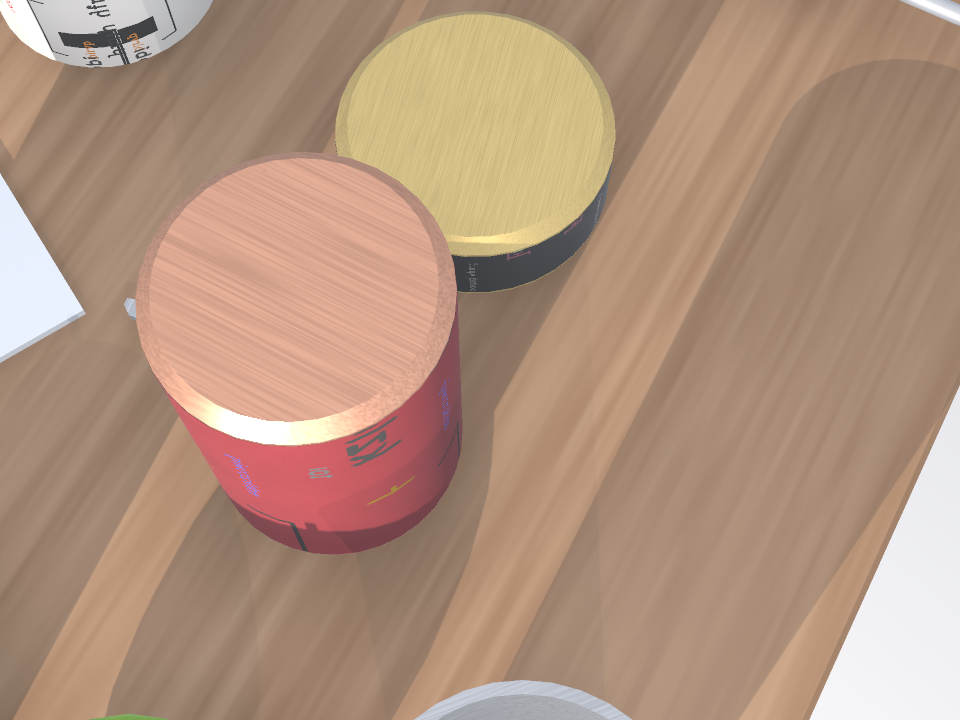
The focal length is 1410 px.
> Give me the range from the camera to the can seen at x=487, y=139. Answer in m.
0.421 metres.
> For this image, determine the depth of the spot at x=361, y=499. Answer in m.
0.359 metres.
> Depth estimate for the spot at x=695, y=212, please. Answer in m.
0.451 metres.
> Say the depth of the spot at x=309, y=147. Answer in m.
0.460 metres.
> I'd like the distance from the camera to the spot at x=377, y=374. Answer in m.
0.313 metres.
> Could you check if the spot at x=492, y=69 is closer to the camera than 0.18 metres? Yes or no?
No.
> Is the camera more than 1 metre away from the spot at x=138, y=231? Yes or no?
No.
